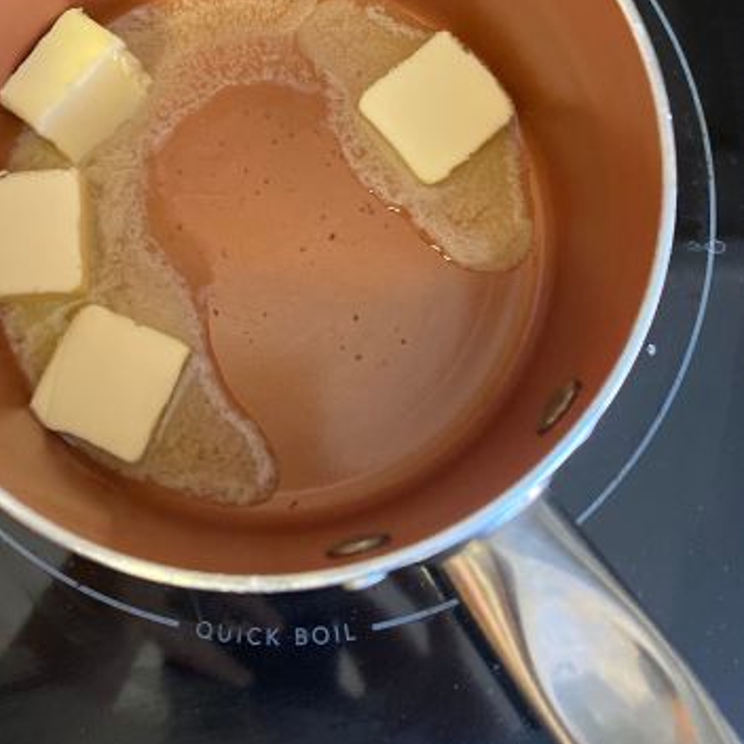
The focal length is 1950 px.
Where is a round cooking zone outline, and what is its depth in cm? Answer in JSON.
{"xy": [584, 514], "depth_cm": 48.8}
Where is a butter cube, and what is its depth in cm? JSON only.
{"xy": [110, 381], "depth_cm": 49.4}
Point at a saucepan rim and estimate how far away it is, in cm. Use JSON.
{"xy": [356, 565], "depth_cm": 41.9}
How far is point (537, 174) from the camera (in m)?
0.527
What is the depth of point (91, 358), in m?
0.495
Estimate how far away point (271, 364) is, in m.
0.517
